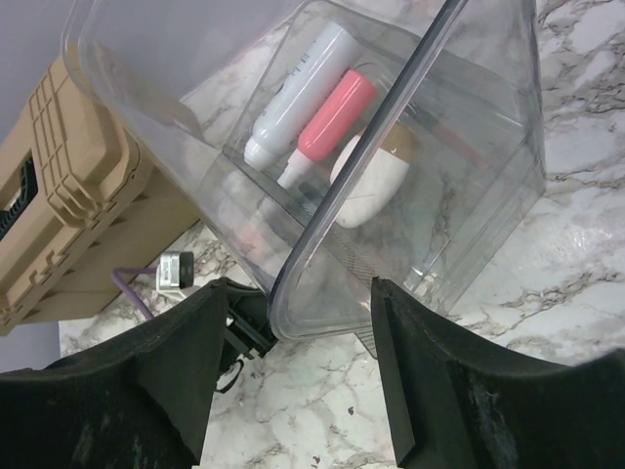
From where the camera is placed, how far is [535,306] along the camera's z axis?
366 millimetres

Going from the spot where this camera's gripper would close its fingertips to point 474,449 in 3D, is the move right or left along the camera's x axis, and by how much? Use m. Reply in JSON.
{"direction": "right", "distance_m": 0.032}

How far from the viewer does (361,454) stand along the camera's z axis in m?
0.44

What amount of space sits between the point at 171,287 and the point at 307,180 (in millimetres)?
190

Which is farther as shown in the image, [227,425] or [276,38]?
[276,38]

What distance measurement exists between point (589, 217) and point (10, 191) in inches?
28.54

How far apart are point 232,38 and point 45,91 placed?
0.28 m

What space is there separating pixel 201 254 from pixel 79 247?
173 mm

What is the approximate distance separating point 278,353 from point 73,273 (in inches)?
13.29

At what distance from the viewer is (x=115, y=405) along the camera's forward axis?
0.214 feet

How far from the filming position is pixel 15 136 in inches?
21.25

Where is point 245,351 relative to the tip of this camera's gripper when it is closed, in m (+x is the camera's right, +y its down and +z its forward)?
(-0.069, 0.102, 0.257)

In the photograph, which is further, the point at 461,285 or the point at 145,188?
the point at 145,188

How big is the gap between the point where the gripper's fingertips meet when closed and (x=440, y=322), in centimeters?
6.5

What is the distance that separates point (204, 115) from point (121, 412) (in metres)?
0.66

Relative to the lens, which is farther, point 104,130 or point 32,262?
point 32,262

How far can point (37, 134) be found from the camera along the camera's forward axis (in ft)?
1.64

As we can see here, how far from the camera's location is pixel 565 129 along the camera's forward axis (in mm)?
372

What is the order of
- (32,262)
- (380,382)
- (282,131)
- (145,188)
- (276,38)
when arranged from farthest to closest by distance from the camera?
(276,38)
(32,262)
(145,188)
(380,382)
(282,131)

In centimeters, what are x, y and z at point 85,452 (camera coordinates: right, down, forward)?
(-3.7, 3.5, 6.1)

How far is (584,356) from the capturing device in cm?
34.1

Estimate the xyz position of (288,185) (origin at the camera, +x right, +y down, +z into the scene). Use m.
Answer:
(-0.025, -0.049, 0.361)

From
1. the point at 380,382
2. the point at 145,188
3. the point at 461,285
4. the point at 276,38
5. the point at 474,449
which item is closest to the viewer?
the point at 474,449

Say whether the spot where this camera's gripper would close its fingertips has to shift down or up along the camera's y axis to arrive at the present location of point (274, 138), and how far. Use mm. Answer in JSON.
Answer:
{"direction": "up", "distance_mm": 114}

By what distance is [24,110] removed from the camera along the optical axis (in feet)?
1.75

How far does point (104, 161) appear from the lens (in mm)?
429

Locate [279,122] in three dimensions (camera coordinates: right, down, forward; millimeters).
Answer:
(-34, -109, 364)
